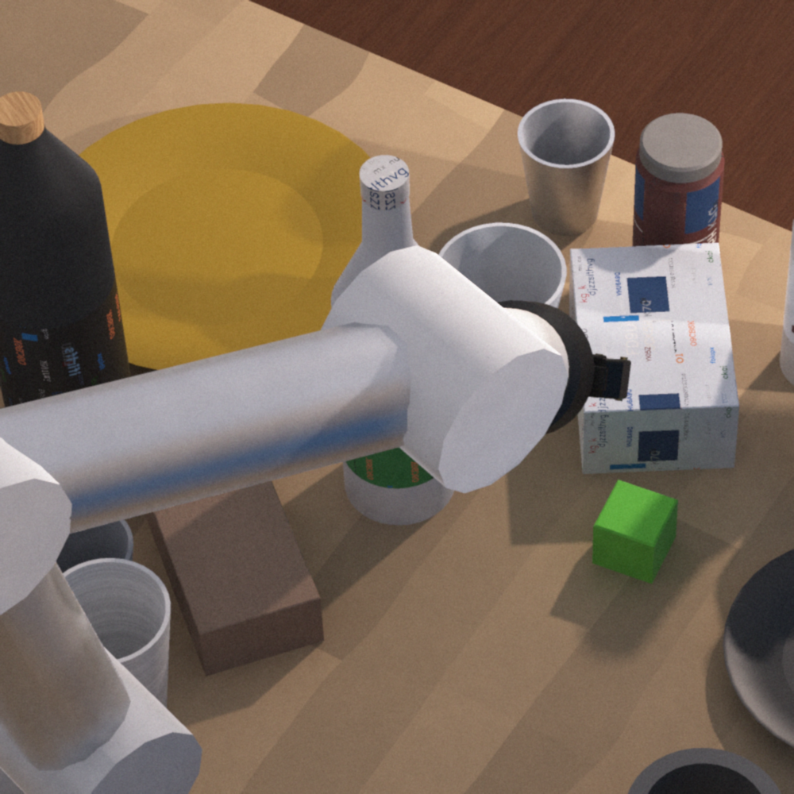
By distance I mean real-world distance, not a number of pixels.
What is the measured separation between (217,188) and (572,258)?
297 millimetres

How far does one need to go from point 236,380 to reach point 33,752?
27.1 cm

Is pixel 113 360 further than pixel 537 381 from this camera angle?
Yes

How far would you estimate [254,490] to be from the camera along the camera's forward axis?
2022mm

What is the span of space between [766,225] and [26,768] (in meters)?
0.785

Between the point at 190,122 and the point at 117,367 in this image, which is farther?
the point at 190,122

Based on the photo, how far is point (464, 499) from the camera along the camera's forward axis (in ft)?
6.800

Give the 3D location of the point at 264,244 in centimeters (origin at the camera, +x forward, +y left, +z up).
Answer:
(222.3, 9.6, 11.0)

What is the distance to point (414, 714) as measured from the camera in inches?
77.26

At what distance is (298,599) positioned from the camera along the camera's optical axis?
1964 mm

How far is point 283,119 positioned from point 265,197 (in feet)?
0.232

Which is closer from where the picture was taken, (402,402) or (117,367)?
(402,402)

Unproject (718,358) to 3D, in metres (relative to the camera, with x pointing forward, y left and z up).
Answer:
(2.057, -0.216, 0.026)

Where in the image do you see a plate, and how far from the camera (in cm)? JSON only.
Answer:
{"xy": [225, 226], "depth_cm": 223.6}

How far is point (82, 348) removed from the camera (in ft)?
6.561

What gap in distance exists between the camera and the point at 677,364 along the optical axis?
2055mm

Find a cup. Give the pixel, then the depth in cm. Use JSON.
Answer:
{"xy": [565, 163], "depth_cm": 223.5}

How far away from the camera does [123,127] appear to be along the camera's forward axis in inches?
90.01

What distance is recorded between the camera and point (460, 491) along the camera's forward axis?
1.584 m
